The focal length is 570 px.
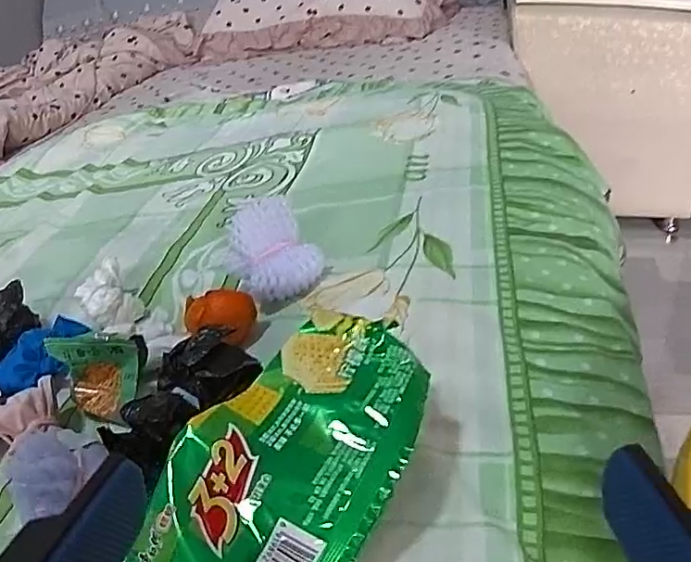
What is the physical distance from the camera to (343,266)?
446 mm

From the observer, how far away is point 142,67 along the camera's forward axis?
168.7cm

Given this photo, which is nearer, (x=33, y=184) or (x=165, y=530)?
(x=165, y=530)

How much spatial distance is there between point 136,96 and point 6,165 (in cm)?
62.9

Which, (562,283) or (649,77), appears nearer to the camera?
(562,283)

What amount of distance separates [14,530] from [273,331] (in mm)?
226

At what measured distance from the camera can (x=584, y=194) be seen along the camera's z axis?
0.506m

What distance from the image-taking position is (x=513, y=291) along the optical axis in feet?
1.252

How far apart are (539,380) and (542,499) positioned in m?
0.083

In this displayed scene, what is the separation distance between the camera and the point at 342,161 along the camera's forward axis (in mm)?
633

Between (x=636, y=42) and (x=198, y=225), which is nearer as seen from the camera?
(x=198, y=225)

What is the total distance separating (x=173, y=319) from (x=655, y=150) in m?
1.199

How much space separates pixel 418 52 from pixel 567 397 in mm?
1200

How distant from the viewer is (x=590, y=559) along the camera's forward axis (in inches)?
8.55

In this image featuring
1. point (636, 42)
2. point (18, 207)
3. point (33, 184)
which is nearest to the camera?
point (18, 207)

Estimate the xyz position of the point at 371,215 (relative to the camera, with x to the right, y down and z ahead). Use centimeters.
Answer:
(2.3, -5.8, 50.9)

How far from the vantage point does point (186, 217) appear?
0.618 m

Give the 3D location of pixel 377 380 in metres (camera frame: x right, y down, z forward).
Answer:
(0.014, 0.044, 0.249)

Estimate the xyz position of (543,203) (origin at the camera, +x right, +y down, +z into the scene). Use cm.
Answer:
(17.2, -6.8, 47.3)

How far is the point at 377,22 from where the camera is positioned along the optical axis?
1.523 metres

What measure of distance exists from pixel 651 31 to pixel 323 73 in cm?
78.8

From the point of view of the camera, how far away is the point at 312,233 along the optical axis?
0.509 m

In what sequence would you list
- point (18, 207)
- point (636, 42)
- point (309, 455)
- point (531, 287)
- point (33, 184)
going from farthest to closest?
point (636, 42) → point (33, 184) → point (18, 207) → point (531, 287) → point (309, 455)
